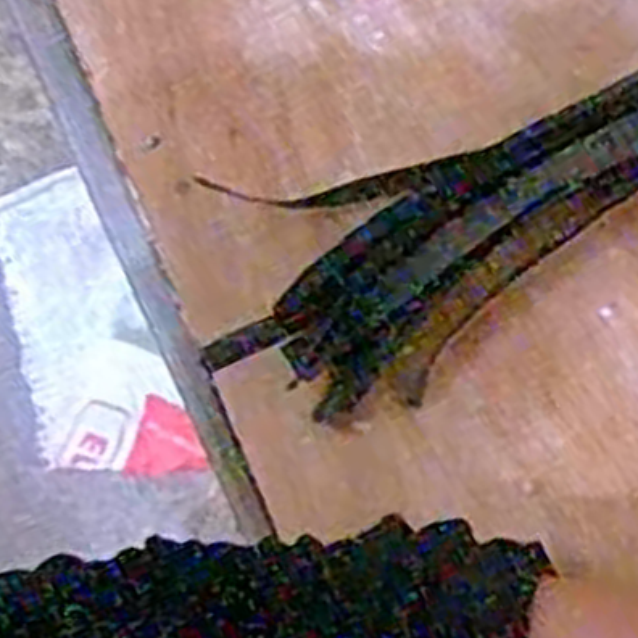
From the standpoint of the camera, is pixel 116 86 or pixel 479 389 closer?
pixel 479 389

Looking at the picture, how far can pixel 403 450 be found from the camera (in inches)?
17.50

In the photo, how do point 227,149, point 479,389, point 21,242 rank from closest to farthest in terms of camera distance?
point 479,389, point 227,149, point 21,242

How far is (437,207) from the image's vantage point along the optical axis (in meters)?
0.485

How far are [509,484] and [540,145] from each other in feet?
0.451

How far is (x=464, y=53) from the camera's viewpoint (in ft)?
1.784

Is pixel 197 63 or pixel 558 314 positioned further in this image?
pixel 197 63

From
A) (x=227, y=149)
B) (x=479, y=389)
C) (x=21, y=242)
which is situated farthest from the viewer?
(x=21, y=242)

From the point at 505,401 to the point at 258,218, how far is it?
0.415ft

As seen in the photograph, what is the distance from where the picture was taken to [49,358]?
4.737 ft

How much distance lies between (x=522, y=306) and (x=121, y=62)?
22.8cm

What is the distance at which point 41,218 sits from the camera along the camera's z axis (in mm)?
1552

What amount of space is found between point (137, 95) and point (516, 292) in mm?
201

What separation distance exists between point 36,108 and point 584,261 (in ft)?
4.313

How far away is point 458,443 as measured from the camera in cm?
44.1

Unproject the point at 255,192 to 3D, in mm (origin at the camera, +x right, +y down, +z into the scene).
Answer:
(-25, -50, 511)

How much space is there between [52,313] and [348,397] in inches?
42.22

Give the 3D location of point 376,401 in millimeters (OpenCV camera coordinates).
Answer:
(20, 29, 454)

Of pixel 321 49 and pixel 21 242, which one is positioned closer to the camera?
pixel 321 49

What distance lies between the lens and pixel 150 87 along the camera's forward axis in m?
0.566

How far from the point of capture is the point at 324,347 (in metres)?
0.466

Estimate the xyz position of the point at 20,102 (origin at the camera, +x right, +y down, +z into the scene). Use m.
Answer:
(-0.385, -0.281, 1.684)
